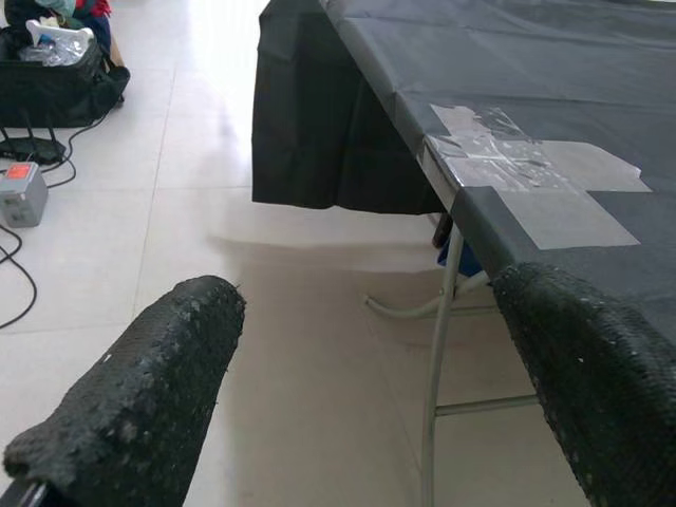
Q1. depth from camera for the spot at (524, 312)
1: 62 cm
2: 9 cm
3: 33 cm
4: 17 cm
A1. 2

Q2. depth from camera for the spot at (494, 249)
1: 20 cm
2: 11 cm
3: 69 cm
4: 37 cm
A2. 1

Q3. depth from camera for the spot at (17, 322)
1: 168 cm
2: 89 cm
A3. 2

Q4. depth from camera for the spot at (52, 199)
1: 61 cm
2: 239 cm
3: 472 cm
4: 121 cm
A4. 4

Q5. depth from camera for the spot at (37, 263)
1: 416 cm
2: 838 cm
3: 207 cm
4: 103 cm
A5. 4

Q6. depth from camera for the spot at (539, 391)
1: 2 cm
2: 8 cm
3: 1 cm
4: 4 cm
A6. 2

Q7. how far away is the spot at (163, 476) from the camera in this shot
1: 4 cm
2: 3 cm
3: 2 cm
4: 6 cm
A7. 4

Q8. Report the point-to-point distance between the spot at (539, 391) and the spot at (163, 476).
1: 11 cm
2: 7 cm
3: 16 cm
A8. 2

